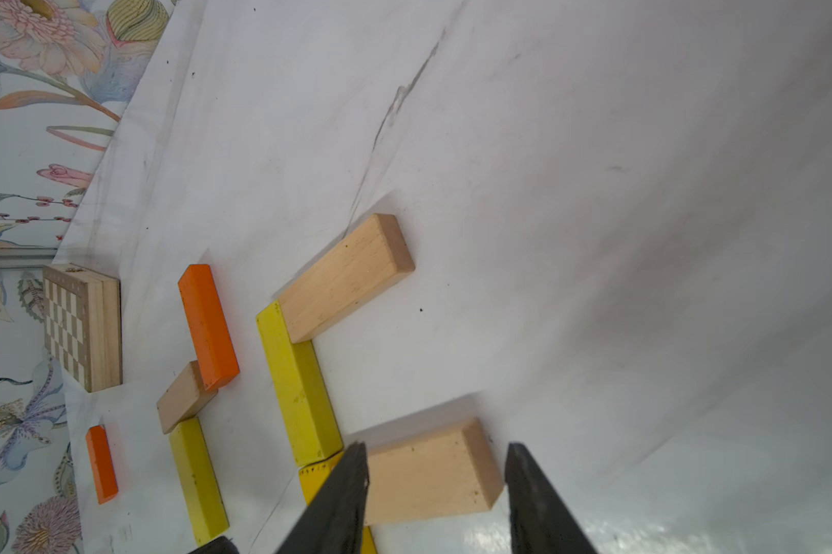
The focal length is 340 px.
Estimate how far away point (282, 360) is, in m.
0.20
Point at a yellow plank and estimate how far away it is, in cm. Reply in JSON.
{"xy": [313, 474], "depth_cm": 18.7}
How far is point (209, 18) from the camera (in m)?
0.26
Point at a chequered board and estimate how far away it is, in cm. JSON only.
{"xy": [67, 306], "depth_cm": 42.2}
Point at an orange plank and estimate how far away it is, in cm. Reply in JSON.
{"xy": [200, 298], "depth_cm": 25.9}
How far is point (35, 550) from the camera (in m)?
0.56
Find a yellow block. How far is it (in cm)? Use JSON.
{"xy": [313, 434], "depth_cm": 18.5}
